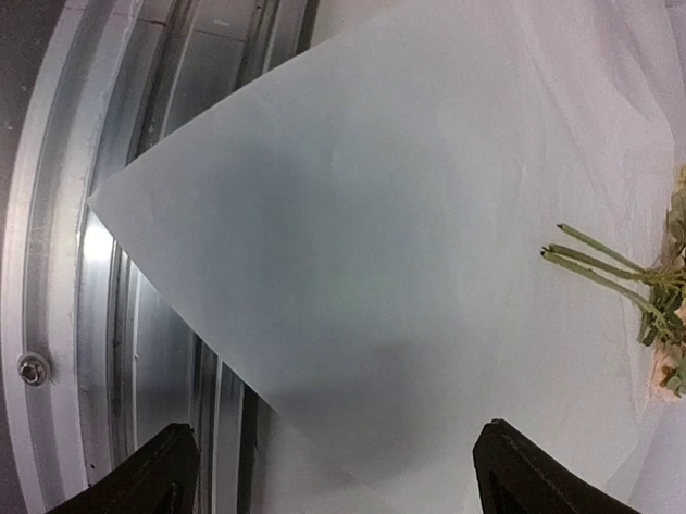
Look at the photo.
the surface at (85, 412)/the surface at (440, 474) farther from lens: the surface at (440, 474)
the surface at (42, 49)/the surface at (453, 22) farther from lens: the surface at (453, 22)
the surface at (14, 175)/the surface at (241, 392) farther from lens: the surface at (241, 392)
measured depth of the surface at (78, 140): 9.4 centimetres
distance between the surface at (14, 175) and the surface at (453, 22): 21.4 centimetres
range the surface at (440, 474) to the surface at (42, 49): 27.5 centimetres
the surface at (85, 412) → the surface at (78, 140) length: 8.9 centimetres
